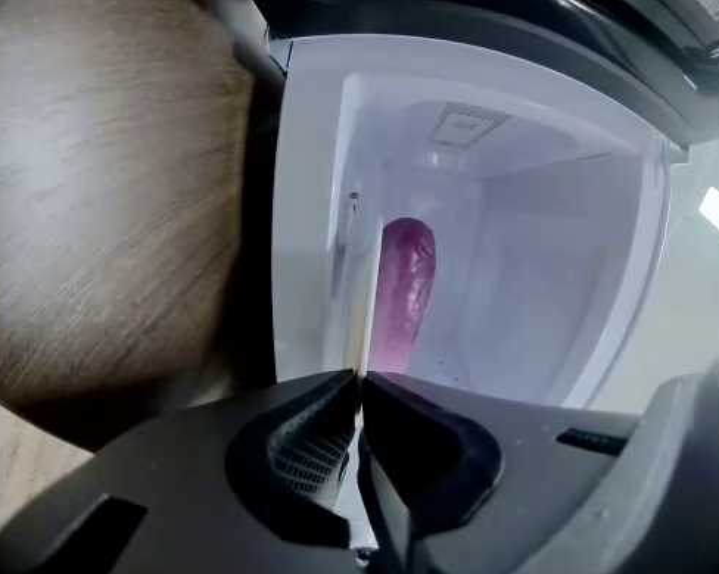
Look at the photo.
Distance (point (388, 381), the purple eggplant located at (405, 281)) (inches) = 2.6
distance from camera to the purple eggplant located at (405, 281) (inches) = 5.6
camera-nearest of point (522, 348) and point (217, 80) = point (217, 80)
